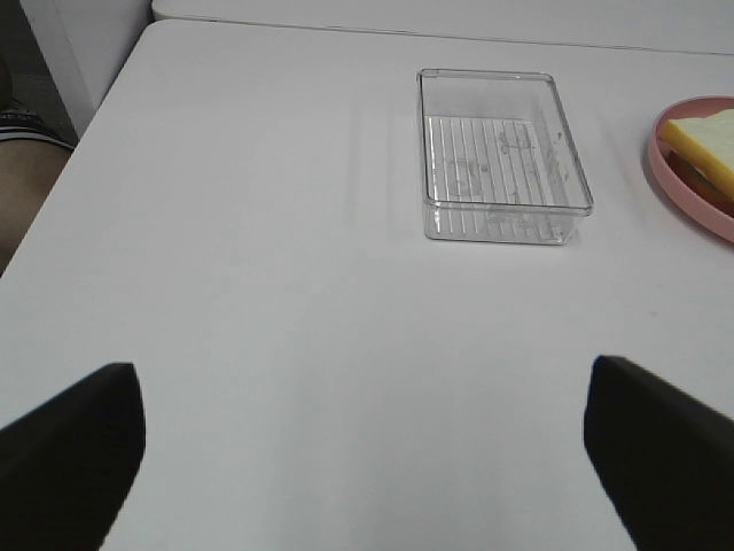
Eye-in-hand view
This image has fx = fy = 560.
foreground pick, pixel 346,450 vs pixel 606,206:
pixel 346,450
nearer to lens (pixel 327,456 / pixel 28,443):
pixel 28,443
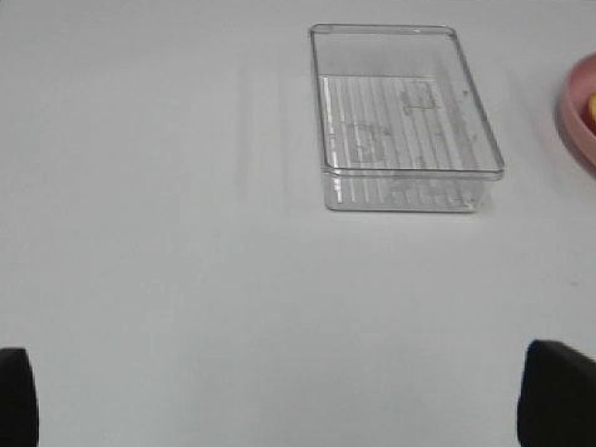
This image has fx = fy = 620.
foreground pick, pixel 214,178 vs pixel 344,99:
pixel 214,178
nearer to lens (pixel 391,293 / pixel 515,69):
pixel 391,293
